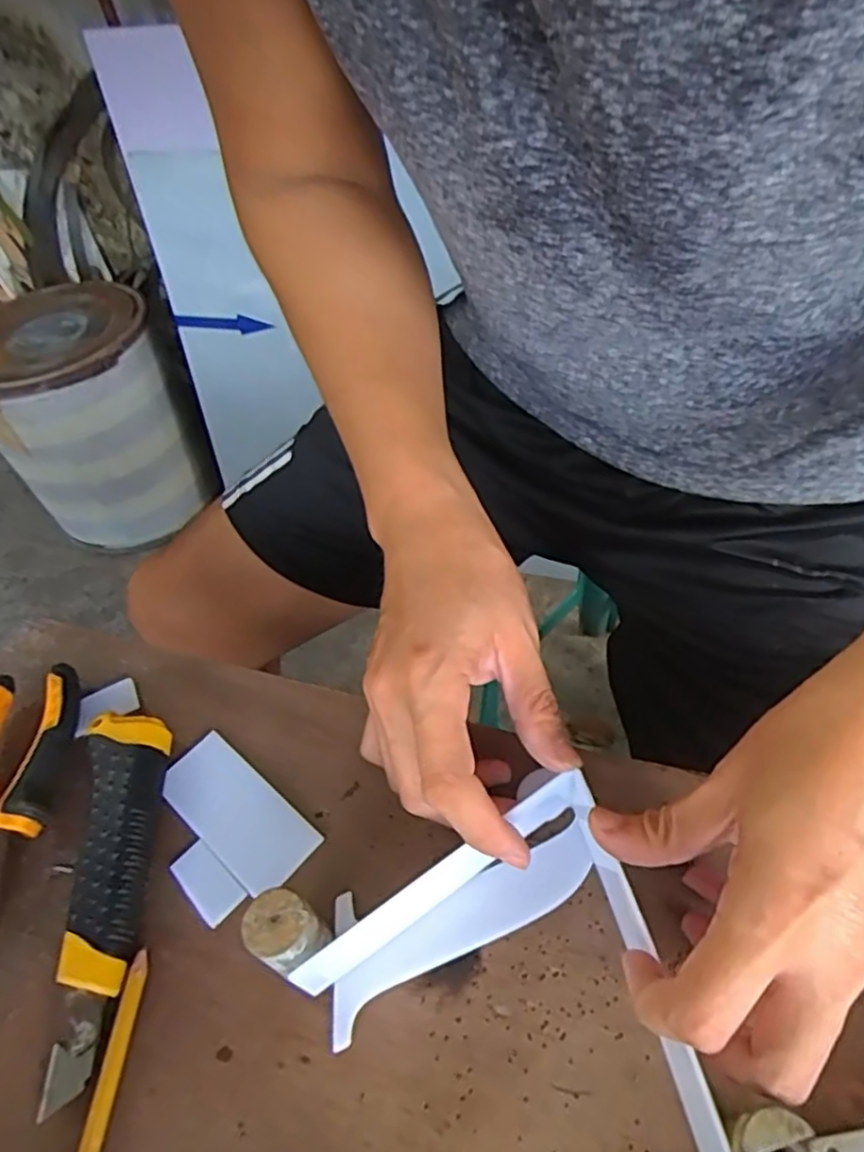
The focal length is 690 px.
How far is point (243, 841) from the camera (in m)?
0.338
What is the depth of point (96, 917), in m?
0.306
